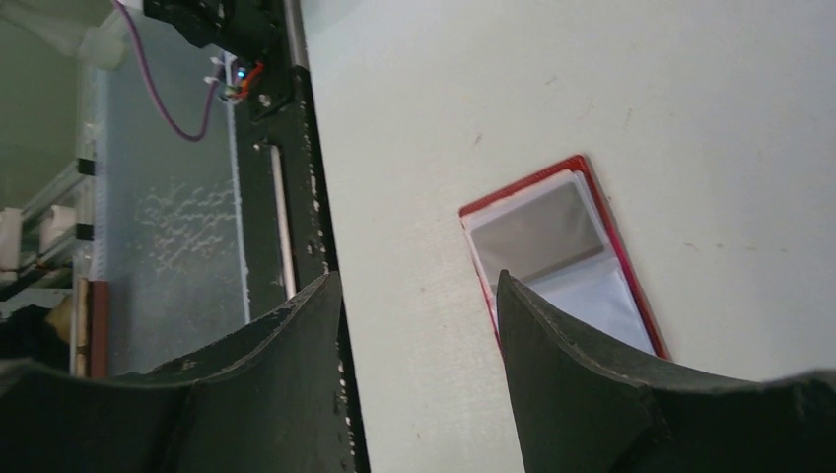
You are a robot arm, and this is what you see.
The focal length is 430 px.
Would you say the holder at column 552, row 246 is less than 40 cm from the gripper's fingertips?
Yes.
